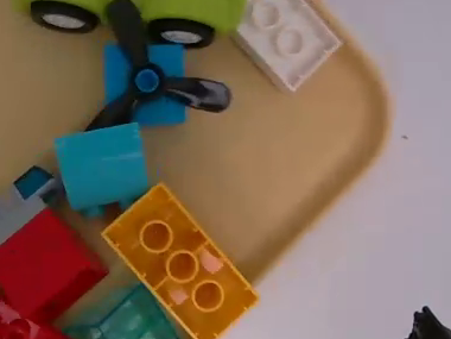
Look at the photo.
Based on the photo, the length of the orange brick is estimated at 0.06 meters.
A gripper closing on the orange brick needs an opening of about 0.03 meters.
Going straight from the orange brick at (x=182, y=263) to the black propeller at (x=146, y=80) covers 0.07 meters.
